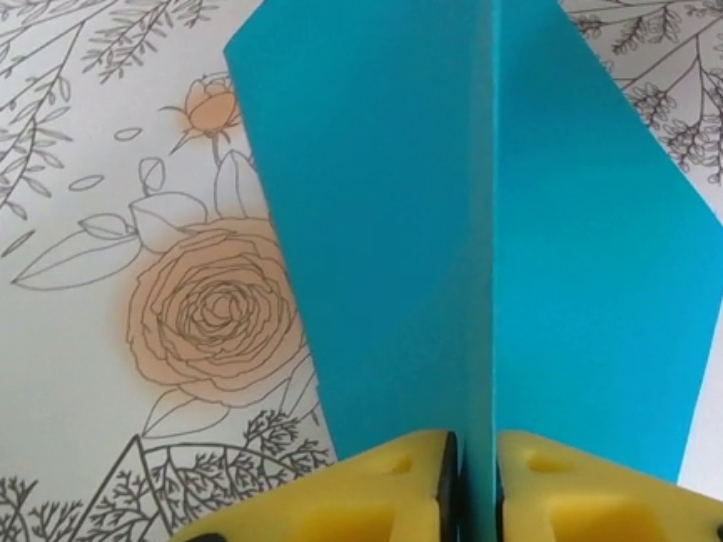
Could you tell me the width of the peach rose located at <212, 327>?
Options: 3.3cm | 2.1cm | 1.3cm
3.3cm

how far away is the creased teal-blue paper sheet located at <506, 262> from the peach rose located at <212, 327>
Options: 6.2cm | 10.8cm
6.2cm

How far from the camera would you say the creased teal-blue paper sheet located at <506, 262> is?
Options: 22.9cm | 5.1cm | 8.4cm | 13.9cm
13.9cm

